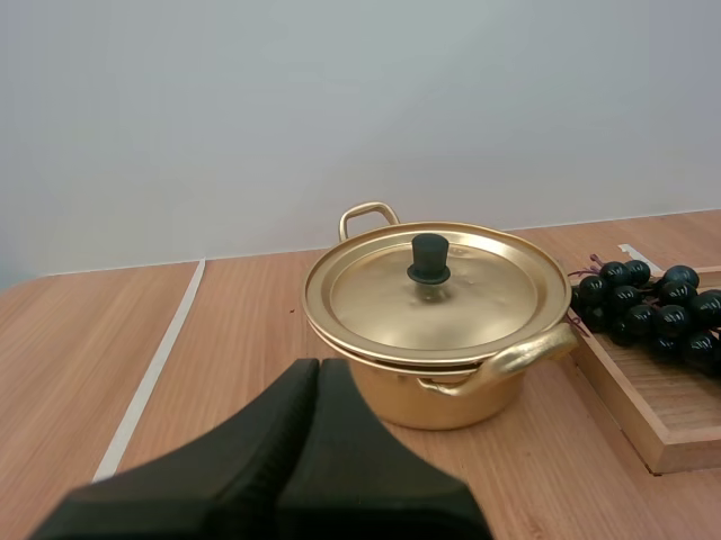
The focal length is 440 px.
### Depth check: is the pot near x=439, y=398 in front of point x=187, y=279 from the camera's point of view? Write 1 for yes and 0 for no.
1

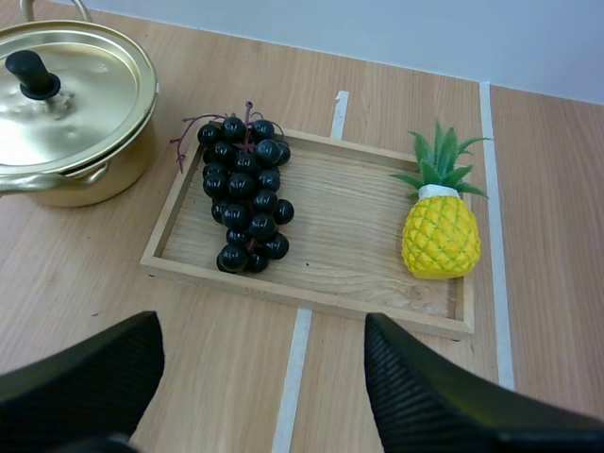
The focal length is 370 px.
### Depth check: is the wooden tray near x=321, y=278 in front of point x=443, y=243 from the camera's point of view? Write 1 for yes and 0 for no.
0

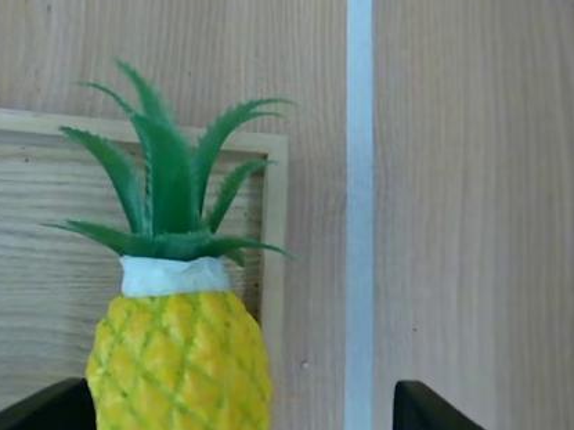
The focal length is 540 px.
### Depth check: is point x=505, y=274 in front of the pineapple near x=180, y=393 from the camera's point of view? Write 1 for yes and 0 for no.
0

